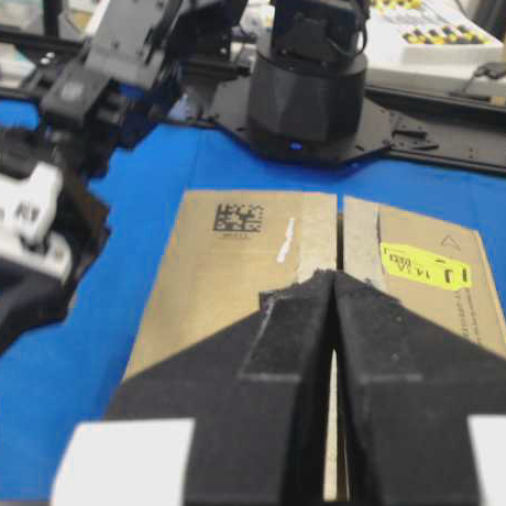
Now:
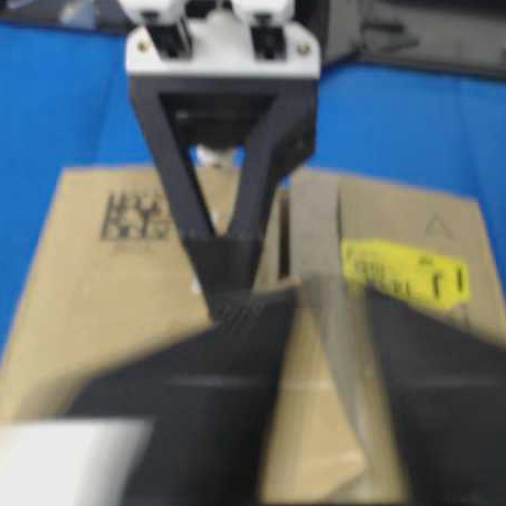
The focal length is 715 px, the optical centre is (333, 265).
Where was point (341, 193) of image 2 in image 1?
[380, 214]
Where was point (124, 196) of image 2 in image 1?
[228, 206]
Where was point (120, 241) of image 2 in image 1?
[226, 231]
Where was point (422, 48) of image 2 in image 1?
[441, 149]
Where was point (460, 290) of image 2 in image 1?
[465, 280]
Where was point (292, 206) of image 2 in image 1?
[345, 218]
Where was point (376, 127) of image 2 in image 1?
[403, 201]
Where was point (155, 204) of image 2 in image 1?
[250, 211]
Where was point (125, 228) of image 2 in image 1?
[230, 224]
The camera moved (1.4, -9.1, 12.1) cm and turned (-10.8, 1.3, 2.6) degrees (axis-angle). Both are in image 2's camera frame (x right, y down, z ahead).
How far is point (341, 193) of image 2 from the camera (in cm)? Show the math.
Match in image 1: (380, 214)
Lens distortion: small
With the camera's turn undone = (380, 214) rotated by (10.8, -1.3, -2.6) degrees = (359, 73)
Shift in y = 73 - 193 = -120 px
Pixels from centre = 73 - 265 = -192 px
Depth = (focal length · move down - pixels from centre · move ahead) / shift = (715 · (-9.1) - (-192) · 12.1) / (-120) = (-6506.5 - (-2323.2)) / (-120) = -4183.3 / (-120) = 34.9 cm
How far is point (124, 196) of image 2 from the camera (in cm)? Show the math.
Match in image 1: (228, 206)
Lens distortion: small
With the camera's turn undone = (228, 206) rotated by (10.8, -1.3, -2.6) degrees = (202, 72)
Shift in y = 72 - 196 = -124 px
Pixels from centre = 72 - 265 = -193 px
Depth = (focal length · move down - pixels from centre · move ahead) / shift = (715 · (-9.1) - (-193) · 12.1) / (-124) = (-6506.5 - (-2335.3)) / (-124) = -4171.2 / (-124) = 33.6 cm
